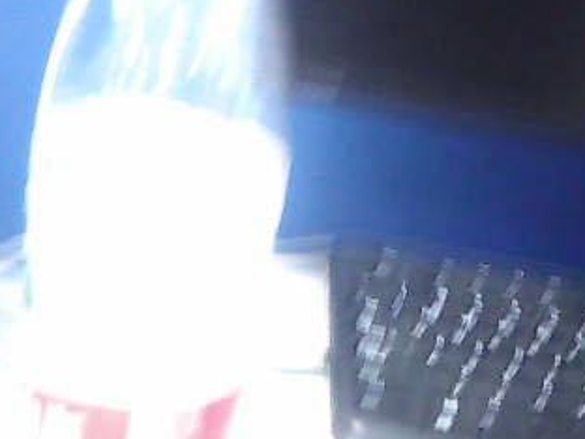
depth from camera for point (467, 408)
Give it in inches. About 14.4 inches.
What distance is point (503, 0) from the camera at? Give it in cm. About 40.4 centimetres.
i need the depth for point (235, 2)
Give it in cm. About 19.7 centimetres.
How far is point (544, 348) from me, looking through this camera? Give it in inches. About 16.2 inches.
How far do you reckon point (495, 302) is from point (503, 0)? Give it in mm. About 145 millimetres.
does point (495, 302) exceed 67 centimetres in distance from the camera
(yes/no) No.
